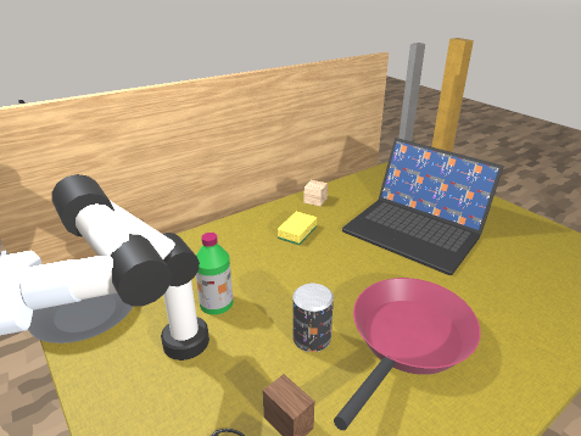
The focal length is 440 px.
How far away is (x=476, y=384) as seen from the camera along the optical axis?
2.533 feet

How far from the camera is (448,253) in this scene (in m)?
1.080

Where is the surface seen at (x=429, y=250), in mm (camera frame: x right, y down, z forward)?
(348, 80, 1093)

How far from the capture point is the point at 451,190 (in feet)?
3.891

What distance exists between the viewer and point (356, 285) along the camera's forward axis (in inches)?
39.39

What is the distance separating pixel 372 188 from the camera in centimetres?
140.5

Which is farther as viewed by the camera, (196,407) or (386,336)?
(386,336)

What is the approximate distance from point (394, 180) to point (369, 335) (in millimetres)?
556

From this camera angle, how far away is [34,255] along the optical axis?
590 millimetres

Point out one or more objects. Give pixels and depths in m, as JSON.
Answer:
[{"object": "can", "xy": [312, 317], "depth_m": 0.789}, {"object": "laptop", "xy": [429, 206], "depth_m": 1.227}, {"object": "block", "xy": [288, 408], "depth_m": 0.665}, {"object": "pan", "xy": [409, 333], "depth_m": 0.871}]

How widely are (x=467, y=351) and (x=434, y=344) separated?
2.55 inches

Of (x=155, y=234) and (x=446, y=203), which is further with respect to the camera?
(x=446, y=203)

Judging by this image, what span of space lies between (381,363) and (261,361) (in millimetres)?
220

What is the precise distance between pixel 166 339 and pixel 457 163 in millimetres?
842

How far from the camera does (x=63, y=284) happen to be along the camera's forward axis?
1.786 feet

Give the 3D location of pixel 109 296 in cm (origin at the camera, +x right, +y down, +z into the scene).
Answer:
(-38.5, 16.6, 97.3)

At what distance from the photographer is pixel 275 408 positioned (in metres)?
0.681
